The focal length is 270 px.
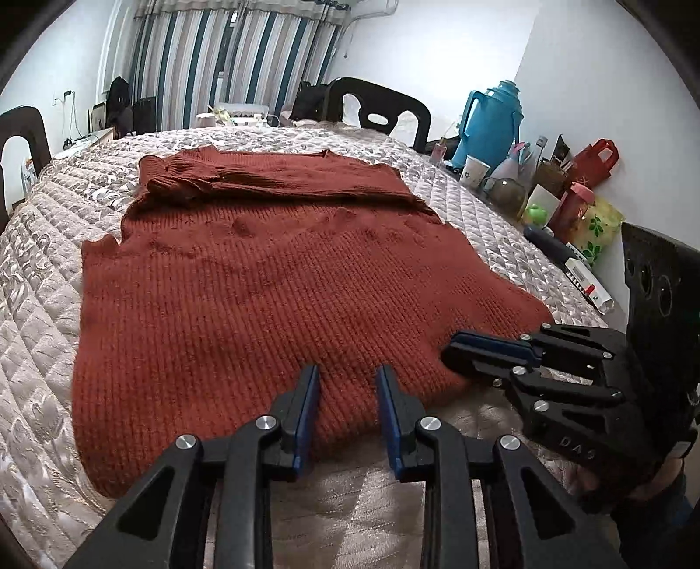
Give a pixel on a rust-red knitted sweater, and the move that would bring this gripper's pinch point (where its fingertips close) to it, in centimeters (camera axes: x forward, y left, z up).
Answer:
(279, 279), offset (2.8, 3.9, 4.7)

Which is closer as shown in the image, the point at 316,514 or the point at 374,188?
the point at 316,514

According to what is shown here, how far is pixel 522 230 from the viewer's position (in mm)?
487

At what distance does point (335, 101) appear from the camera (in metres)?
0.592

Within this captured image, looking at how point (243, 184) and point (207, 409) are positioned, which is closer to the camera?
point (207, 409)

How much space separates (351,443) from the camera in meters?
0.113

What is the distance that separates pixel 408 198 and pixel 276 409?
0.930 feet

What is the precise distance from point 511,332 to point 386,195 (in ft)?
0.647

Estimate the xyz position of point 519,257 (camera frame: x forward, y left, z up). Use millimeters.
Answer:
(345, -266, 67)

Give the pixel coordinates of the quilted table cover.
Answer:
(39, 272)

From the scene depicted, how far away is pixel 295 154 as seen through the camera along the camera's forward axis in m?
0.369

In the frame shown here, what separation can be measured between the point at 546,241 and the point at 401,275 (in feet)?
1.500

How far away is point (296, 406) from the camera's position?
88mm

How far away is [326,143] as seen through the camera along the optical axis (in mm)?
480

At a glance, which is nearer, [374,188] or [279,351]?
[279,351]

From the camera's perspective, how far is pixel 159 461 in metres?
0.053

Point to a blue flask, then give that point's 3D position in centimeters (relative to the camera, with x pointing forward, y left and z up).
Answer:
(490, 122), at (56.0, -41.3, 51.0)

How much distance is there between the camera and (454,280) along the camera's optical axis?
204 millimetres

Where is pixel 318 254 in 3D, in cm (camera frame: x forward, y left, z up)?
(18.6, 1.9, 3.3)

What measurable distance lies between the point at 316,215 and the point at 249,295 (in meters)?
0.114
